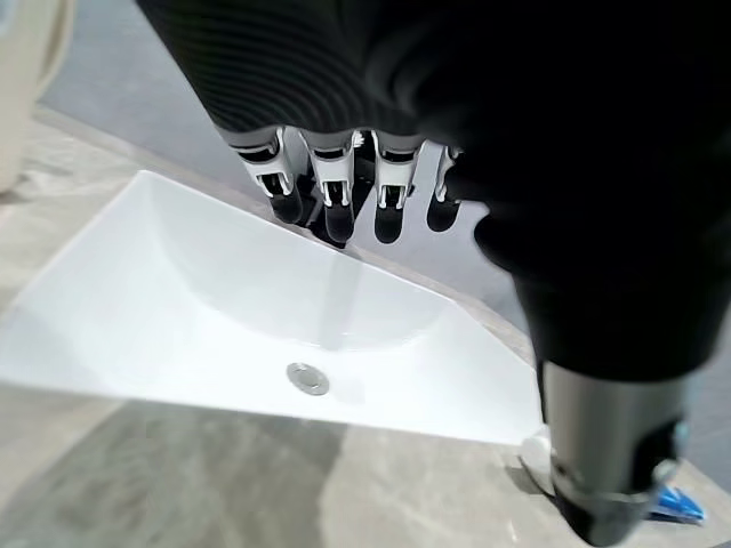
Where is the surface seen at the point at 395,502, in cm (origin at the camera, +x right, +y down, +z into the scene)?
(1.1, 8.9, 15.5)

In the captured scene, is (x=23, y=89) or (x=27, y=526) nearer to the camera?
(x=27, y=526)

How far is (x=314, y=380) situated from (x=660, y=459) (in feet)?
1.22

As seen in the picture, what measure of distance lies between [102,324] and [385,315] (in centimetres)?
38.3

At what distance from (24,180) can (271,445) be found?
9.50 inches

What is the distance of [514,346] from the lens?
20.84 inches

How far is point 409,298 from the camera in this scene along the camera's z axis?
0.54 m

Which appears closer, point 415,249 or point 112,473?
point 112,473

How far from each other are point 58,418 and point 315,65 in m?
0.13

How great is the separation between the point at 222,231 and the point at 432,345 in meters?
0.33

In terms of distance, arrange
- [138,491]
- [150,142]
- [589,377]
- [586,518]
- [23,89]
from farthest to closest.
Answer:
[150,142] > [23,89] > [138,491] > [586,518] > [589,377]

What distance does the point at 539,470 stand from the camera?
21.9 cm

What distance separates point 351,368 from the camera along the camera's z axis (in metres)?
0.47

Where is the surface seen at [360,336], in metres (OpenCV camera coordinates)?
(-0.015, 0.059, 0.509)

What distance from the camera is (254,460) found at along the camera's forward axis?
138mm

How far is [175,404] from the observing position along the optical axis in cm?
14.3

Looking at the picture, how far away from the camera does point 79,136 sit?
1.184 ft

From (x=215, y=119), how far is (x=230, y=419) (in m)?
0.11

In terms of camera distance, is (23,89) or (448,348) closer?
(23,89)

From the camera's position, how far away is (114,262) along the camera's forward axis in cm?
22.3

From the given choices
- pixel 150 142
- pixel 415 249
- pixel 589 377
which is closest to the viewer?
pixel 589 377

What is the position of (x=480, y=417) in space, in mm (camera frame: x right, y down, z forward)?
(125, 139, 408)

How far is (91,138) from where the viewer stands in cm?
37.1
